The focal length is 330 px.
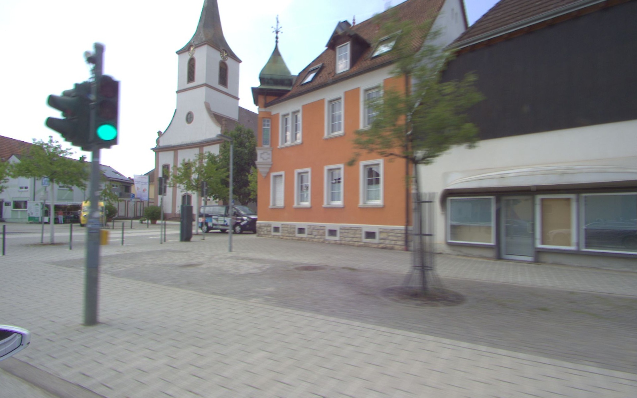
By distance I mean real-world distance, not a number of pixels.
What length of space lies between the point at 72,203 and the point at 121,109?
149 ft

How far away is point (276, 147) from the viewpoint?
19167 mm

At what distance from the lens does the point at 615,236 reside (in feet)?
28.9

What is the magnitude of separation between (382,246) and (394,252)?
1024 millimetres

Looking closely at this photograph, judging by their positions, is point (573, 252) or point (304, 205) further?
point (304, 205)

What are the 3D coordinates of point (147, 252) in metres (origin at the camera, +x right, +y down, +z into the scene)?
(-6.10, 1.63, 11.58)

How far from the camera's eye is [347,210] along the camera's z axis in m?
15.4

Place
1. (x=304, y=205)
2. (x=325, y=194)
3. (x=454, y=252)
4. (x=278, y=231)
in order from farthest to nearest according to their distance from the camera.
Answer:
(x=278, y=231) → (x=304, y=205) → (x=325, y=194) → (x=454, y=252)

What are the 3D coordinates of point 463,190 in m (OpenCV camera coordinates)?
(5.22, -0.49, 11.77)

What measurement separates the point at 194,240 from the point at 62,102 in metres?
14.1

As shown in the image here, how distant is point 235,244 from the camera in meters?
15.0

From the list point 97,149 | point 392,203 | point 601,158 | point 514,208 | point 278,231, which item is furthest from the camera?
point 278,231

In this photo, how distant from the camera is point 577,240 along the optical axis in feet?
30.7

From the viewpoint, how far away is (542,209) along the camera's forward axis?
33.1ft

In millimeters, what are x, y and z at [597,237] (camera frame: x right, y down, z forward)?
(7767, 866, 9089)

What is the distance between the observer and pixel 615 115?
9.02 meters

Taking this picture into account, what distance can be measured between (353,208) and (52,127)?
12.2m

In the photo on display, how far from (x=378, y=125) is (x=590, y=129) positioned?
7.81 metres

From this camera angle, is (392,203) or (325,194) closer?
(392,203)

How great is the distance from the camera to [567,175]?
29.7ft

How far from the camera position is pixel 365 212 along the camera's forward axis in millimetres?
14661

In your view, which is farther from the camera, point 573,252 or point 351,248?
point 351,248

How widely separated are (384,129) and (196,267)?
6.16 m
